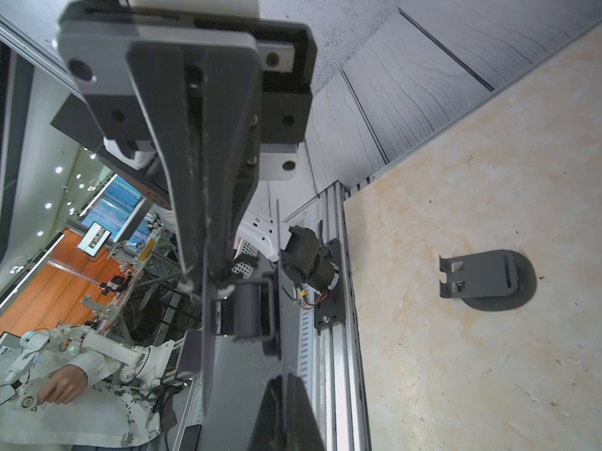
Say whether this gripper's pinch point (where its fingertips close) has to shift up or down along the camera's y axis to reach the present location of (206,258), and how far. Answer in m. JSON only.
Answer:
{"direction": "up", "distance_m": 0.045}

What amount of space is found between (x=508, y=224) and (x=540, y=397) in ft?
0.644

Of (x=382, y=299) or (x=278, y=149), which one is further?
(x=382, y=299)

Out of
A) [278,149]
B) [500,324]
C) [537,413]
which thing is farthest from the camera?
[500,324]

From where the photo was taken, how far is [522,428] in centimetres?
25.3

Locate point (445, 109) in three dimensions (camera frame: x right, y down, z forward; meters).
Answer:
(0.314, -0.235, 0.589)

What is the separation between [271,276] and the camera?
4.18 inches

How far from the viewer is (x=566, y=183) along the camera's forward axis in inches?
13.46

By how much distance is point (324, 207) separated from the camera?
68.9 centimetres

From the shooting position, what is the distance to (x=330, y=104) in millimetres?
596

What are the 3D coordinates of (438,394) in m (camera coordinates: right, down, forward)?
(0.169, 0.195, 0.312)

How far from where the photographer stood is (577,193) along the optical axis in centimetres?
32.8

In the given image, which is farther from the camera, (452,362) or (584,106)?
(584,106)

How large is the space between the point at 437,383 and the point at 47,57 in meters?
0.893

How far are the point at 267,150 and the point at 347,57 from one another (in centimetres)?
51.4

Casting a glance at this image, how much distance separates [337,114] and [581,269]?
482 millimetres

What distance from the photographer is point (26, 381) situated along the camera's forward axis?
63.8 cm

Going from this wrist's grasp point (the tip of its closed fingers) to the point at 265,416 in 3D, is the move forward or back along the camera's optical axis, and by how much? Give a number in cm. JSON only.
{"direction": "back", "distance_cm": 2.3}

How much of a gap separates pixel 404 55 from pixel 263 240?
1.458ft

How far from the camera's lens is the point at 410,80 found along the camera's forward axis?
558 millimetres

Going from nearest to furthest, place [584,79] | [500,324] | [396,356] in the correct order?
[500,324], [396,356], [584,79]

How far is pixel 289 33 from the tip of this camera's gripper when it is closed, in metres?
0.122

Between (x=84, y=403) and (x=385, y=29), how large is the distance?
1197 mm

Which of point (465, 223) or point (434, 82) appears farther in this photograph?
point (434, 82)

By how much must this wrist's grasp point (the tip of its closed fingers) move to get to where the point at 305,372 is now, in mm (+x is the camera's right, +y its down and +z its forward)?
(12, 199, 366)

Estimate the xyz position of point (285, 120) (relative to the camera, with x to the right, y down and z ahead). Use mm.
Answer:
(-8, -45, 121)

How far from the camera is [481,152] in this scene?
0.449 m
